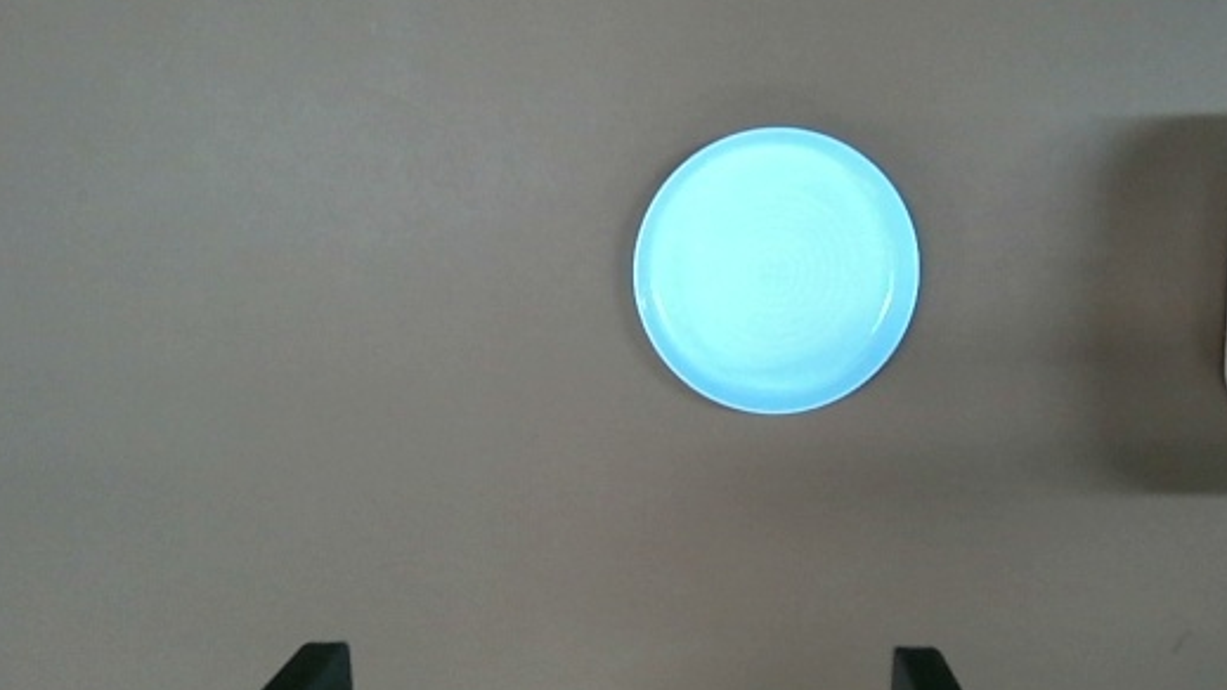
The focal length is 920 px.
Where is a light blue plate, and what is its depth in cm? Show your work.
Pixel: (778, 246)
Edges: (634, 270), (920, 270)
Size in pixels = 920 − 634 = 286 px
True size ≈ 18.7 cm
Distance from the camera = focal length × true size / size in pixels = 920 × 18.7 / 286 = 60.2 cm
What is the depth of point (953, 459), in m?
0.63
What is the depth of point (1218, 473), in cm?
63.6
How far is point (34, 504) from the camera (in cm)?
63.0
